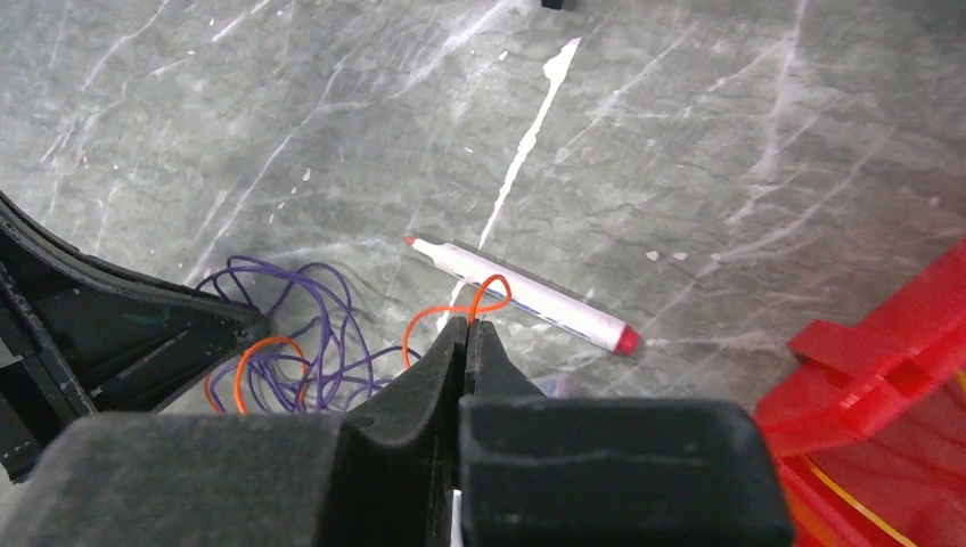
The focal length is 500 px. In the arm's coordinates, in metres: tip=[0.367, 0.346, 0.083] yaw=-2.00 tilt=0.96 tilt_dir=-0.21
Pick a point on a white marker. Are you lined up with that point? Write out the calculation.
White marker: at (565, 312)
Spot straight below the gripper: (528, 323)
Error right in the picture ≈ 0.019 m
Error up in the picture ≈ 0.005 m
Picture right, in the arm's axes = (cos(yaw), sin(yaw)) = (cos(-2.00), sin(-2.00)) = (-0.416, -0.909)
Picture up, in the arm's axes = (-sin(yaw), cos(yaw)) = (0.909, -0.416)
Move = error right · picture right + error up · picture up = 0.019 · (-0.416, -0.909) + 0.005 · (0.909, -0.416) = (-0.003, -0.019) m
Goal = tip + move = (0.367, 0.346) + (-0.003, -0.019) = (0.364, 0.327) m
Distance to move = √((-0.003)² + (-0.019)²) = 0.019 m
Lined up (within 0.02 m)? 0.019 < 0.02, so yes
